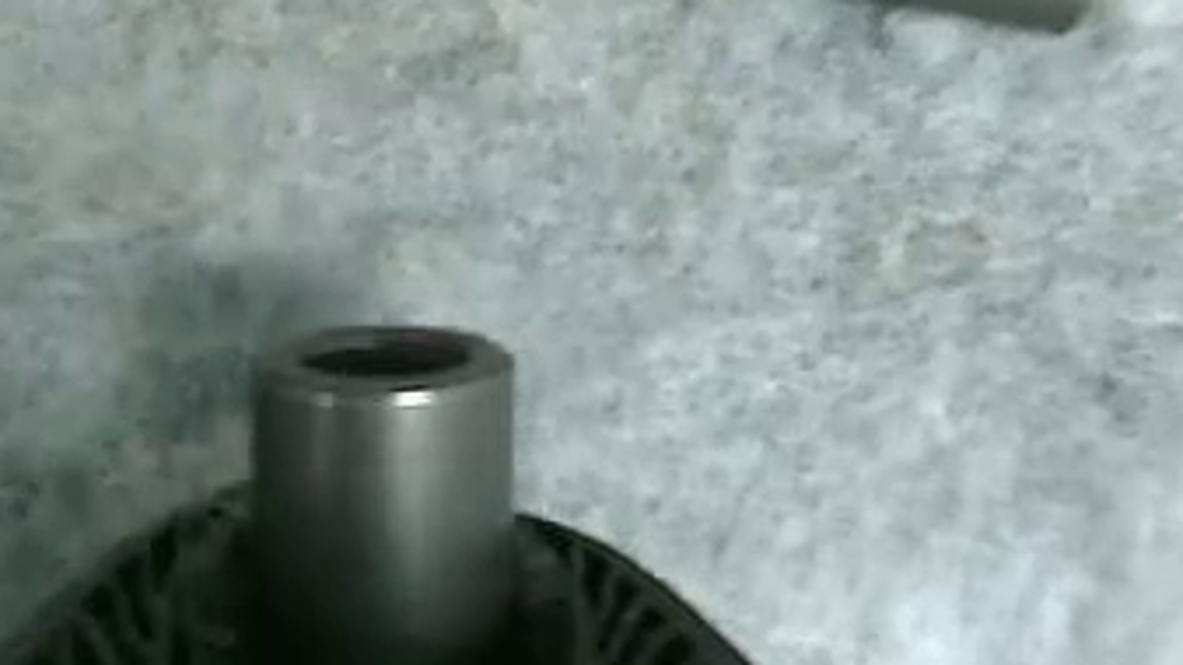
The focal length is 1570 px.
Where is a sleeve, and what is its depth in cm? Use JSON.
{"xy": [386, 456], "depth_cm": 10.6}
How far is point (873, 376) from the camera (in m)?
0.156
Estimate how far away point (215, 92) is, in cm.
15.9
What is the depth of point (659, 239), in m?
0.158
